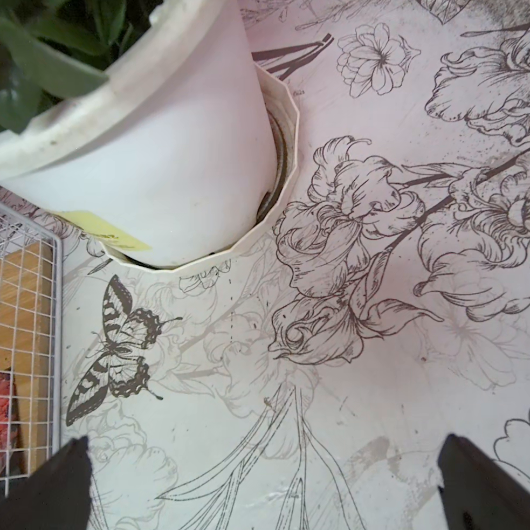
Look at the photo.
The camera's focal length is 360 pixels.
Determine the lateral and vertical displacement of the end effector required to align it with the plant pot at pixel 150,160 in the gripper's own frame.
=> It's 4.7 cm to the left and 5.4 cm up.
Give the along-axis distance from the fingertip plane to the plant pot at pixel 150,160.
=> The plant pot at pixel 150,160: 8.3 cm.
